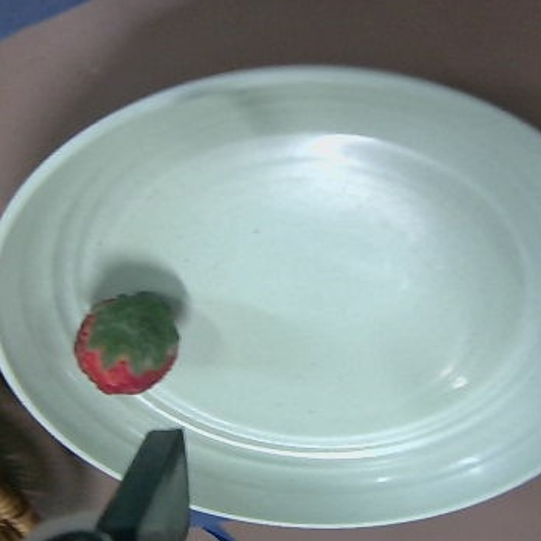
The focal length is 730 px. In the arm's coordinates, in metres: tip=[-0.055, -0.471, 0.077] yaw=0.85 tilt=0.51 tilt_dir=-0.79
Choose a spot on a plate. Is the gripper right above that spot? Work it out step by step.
Plate: at (404, 285)
Spot straight below the gripper: (386, 237)
Gap right in the picture ≈ 0.006 m
Gap up in the picture ≈ -0.020 m
Picture right, in the arm's axes = (cos(yaw), sin(yaw)) = (cos(0.85), sin(0.85)) = (0.660, 0.751)
Picture up, in the arm's axes = (-sin(yaw), cos(yaw)) = (-0.751, 0.660)
Move = gap right × picture right + gap up × picture up = 0.006 × (0.660, 0.751) + (-0.020) × (-0.751, 0.660) = (0.019, -0.009) m
Goal = tip + move = (-0.055, -0.471) + (0.019, -0.009) = (-0.036, -0.480) m
Distance to move = √(0.019² + (-0.009)²) = 0.021 m
Lined up (within 0.02 m)? 0.021 ≥ 0.02, so no
